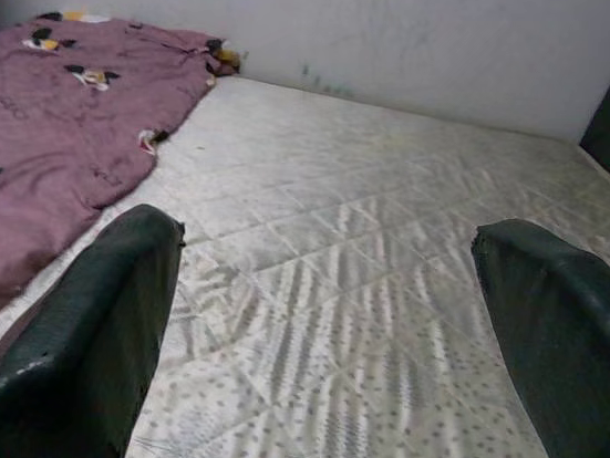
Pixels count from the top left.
Depth to the surface at 351,273, please. A rough figure will do. Reply in plain English.
The distance from the camera to the surface at 351,273 is 682 millimetres.
How far from the camera would you say the surface at 183,124 is? A rough figure will do. Reply in plain English.
Measured from the camera, the surface at 183,124 is 998 millimetres away.
Between the surface at 592,378 and the surface at 521,172, what's closest to the camera? Reply in plain English.
Of the surface at 592,378 and the surface at 521,172, nearest the camera position is the surface at 592,378.
Looking at this photo, what's the depth of the surface at 143,125? A rough figure will do. Reply in plain English.
The distance from the camera to the surface at 143,125 is 904 millimetres.
Would the surface at 91,261 be more than 34 millimetres from the camera in this shot?
Yes.
From where this photo was taken, how far away is the surface at 425,169? A rough figure will do. Reply in plain English.
The surface at 425,169 has a depth from the camera of 1028 millimetres.
Estimate the distance that separates the surface at 425,169 and the surface at 521,172. A rough figure will do. Reply in plain English.
In the real scene, the surface at 425,169 and the surface at 521,172 are separated by 270 millimetres, point to point.
